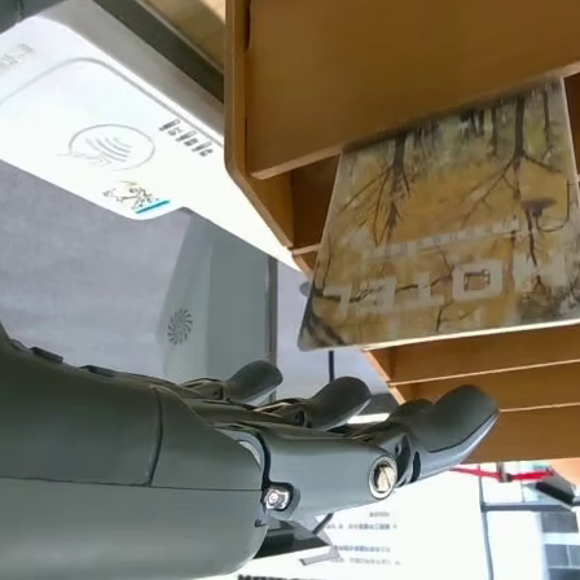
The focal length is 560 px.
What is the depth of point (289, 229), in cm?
17.0
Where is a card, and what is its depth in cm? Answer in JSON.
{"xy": [451, 218], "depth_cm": 11.4}
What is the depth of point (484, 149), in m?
0.118
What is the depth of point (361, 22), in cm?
14.8
